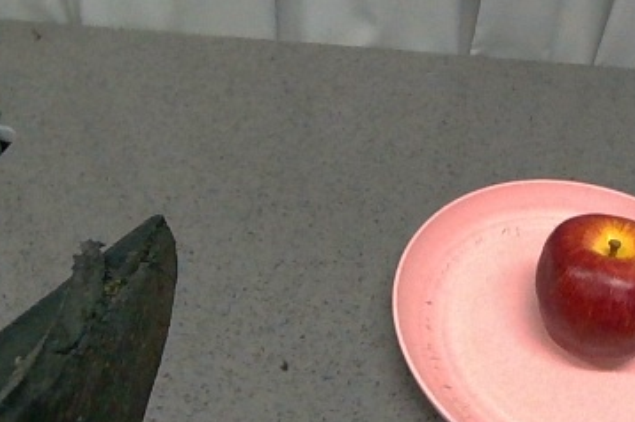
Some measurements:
Operator: In the camera image, if the gripper moves a little to the right, is it moving toward or away from the apple?
Robot: toward
Operator: In normalised coordinates running from -1 at the left edge to +1 at the right edge, is the apple's horizontal coordinate negative or positive?
Robot: positive
